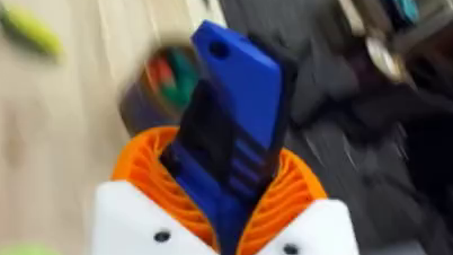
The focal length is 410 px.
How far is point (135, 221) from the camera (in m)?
0.141
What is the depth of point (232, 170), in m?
0.172
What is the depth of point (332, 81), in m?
1.621
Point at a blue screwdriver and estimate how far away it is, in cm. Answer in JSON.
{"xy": [231, 140], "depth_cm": 17.1}
